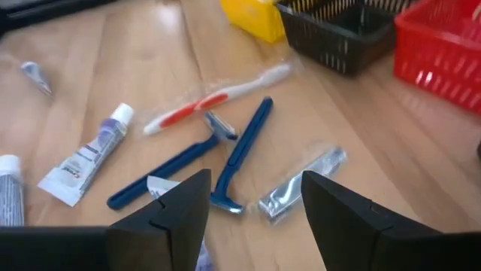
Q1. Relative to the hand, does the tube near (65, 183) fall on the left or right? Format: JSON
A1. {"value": "left"}

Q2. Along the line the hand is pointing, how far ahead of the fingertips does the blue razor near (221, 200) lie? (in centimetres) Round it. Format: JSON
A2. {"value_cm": 5}

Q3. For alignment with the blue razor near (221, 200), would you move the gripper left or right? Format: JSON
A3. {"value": "left"}

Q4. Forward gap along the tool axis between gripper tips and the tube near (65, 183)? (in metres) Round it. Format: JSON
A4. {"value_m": 0.08}

